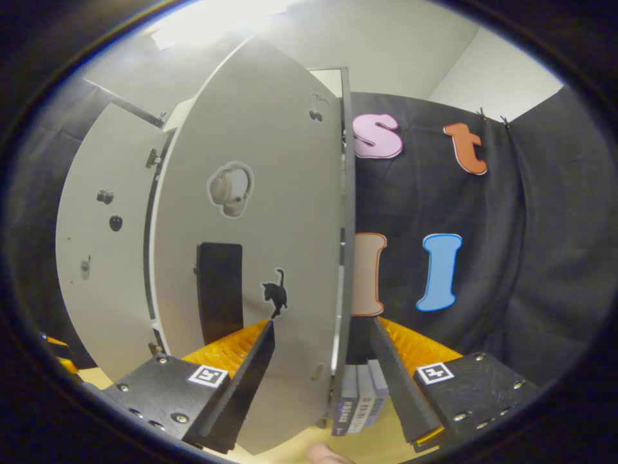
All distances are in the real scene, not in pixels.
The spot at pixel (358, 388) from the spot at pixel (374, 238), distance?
Measured in 3D, the distance from the spot at pixel (358, 388) to the spot at pixel (374, 238) is 0.499 m.

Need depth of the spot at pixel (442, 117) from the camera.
Relative to the camera, the spot at pixel (442, 117) sits at a depth of 0.619 m.

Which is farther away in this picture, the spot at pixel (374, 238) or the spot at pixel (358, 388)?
Comparing how far the spot at pixel (374, 238) and the spot at pixel (358, 388) are from the camera, the farther is the spot at pixel (374, 238).

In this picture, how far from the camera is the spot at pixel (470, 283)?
In camera coordinates, the spot at pixel (470, 283) has a depth of 0.569 m.

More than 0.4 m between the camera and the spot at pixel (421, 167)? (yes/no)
yes

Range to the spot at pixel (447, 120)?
From the lens, the spot at pixel (447, 120) is about 0.614 m away.

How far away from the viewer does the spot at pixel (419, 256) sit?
The distance between the lens and the spot at pixel (419, 256) is 0.614 m.

